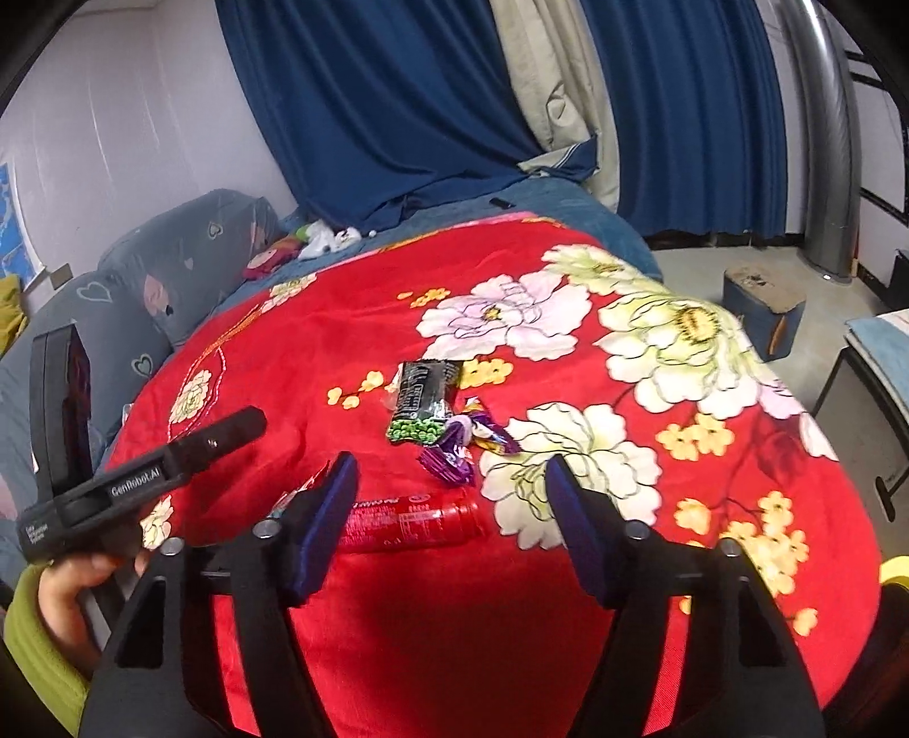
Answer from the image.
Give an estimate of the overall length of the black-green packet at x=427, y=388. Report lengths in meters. about 0.064 m
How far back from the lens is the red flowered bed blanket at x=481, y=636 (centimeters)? about 13.1 cm
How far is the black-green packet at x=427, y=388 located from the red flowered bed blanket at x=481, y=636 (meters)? about 0.171 m
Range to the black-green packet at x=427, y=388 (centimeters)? about 25.3 cm
